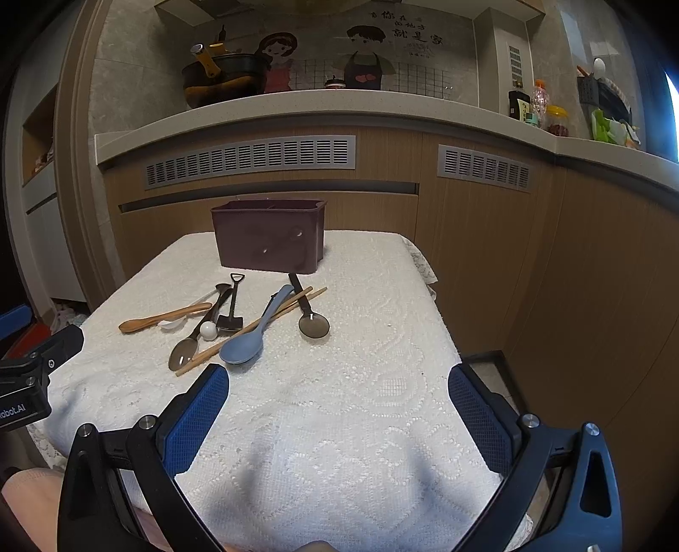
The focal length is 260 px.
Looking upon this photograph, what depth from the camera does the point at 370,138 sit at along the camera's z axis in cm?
51.2

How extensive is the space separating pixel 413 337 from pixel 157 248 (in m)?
0.754

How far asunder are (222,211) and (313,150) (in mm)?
272

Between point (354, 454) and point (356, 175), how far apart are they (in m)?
0.544

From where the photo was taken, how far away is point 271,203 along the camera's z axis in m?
0.438

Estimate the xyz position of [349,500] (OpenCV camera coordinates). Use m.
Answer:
(0.008, 0.142, 0.132)

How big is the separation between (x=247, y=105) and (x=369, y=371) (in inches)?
22.76

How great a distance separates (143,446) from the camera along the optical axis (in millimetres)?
52

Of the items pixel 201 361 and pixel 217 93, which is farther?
pixel 217 93

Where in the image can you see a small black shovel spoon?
(231, 311)

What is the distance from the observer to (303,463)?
0.158m

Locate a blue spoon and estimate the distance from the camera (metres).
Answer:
[254, 336], 0.271 metres

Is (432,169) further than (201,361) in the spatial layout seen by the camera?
Yes

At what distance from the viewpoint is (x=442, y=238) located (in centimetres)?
61.8

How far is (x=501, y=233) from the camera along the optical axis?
0.599 meters

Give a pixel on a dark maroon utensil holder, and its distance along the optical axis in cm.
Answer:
(270, 235), 38.9 cm

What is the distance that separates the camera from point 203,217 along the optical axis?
0.608m

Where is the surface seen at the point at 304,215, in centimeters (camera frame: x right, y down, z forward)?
(-4.7, -10.6, 36.6)

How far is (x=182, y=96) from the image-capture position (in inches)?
32.28

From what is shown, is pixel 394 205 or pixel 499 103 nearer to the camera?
pixel 394 205

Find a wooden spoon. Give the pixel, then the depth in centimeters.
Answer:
(163, 317), 28.6 centimeters
